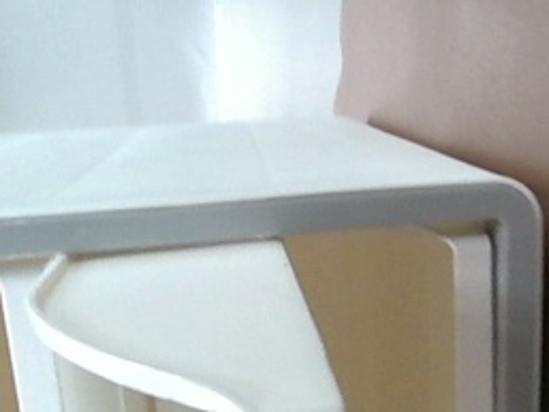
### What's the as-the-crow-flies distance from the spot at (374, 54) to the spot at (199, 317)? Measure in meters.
0.390 m

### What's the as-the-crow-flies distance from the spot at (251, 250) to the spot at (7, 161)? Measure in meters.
0.193 m

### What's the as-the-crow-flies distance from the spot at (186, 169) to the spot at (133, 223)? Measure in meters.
0.077 m

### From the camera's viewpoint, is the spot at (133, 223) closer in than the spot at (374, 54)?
yes

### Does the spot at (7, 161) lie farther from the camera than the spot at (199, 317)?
yes

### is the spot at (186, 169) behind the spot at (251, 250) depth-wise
yes

